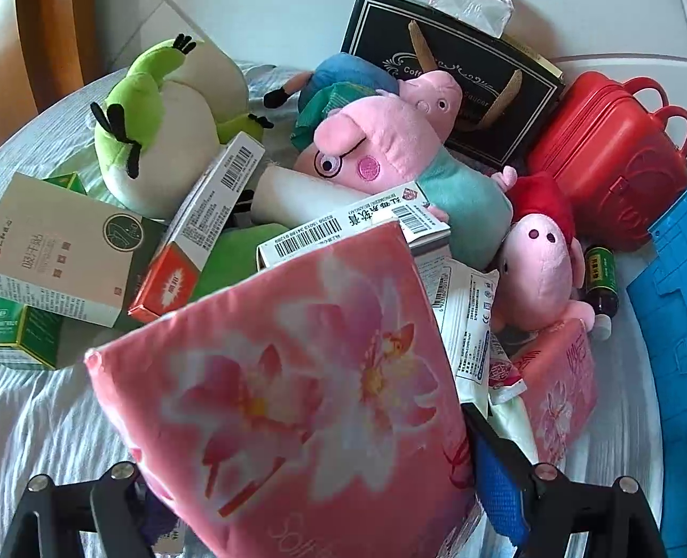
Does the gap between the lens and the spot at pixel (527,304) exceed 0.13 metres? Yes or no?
Yes.
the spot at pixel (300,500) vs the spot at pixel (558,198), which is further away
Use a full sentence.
Of the spot at pixel (300,500) and the spot at pixel (558,198), the camera is farther from the spot at pixel (558,198).
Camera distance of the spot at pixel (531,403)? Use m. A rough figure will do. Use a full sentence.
From the lens, the spot at pixel (531,403) is about 0.17 metres away.
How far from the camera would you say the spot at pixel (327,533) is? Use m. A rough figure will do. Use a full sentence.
In camera coordinates, the spot at pixel (327,533) has a depth of 0.05 metres.
